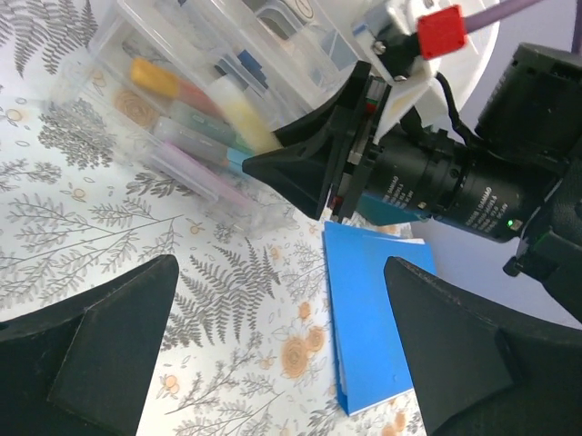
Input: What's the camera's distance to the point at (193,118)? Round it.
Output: 0.37 m
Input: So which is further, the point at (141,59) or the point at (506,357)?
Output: the point at (141,59)
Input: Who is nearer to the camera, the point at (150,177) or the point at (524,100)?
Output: the point at (524,100)
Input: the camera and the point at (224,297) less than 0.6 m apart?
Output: yes
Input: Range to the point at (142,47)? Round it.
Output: 0.32 m
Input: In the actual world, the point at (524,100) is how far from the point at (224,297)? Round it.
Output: 0.29 m
